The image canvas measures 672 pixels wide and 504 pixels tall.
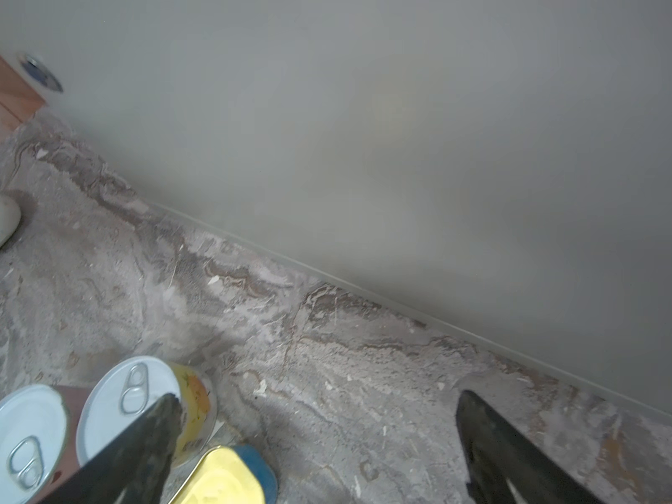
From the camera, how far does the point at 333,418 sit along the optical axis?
0.238 meters

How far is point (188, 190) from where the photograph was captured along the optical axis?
24.3 cm

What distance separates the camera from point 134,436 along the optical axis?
7.0 cm

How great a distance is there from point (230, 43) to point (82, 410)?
24.7 cm

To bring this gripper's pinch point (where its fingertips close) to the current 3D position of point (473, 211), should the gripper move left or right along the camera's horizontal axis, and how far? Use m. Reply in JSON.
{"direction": "right", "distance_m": 0.067}

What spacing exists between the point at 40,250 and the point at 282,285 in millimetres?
317

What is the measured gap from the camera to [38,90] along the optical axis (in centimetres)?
20.6

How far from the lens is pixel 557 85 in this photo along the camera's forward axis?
7.7 centimetres

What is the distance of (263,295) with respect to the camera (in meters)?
0.286

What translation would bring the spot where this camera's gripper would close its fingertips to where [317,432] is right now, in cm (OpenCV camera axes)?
(-0.8, 9.1, 13.9)

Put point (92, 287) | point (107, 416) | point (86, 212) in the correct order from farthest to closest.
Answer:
point (86, 212) > point (92, 287) > point (107, 416)

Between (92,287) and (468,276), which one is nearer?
(468,276)

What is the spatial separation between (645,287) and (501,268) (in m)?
0.049

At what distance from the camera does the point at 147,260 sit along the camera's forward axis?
0.311 metres

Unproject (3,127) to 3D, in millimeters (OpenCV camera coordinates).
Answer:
(-602, -212, 459)

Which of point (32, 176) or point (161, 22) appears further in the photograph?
point (32, 176)

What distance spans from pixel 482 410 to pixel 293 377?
19.5 cm

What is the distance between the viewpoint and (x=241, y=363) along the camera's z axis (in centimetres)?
25.9

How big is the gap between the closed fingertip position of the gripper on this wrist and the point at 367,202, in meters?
0.096

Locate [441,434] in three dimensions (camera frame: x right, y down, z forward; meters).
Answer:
(0.081, 0.134, 0.231)

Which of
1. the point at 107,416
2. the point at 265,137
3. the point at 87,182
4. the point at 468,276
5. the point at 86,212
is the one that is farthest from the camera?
the point at 87,182

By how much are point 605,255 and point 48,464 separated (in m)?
0.335

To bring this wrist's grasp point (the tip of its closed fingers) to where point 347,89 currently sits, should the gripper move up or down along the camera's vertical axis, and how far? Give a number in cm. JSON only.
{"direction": "up", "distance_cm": 10.4}

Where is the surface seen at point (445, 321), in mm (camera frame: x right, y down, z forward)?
(91, 55, 246)

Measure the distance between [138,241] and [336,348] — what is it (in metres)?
0.263

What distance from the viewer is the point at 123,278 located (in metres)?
0.302

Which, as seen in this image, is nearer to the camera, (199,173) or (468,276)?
(468,276)
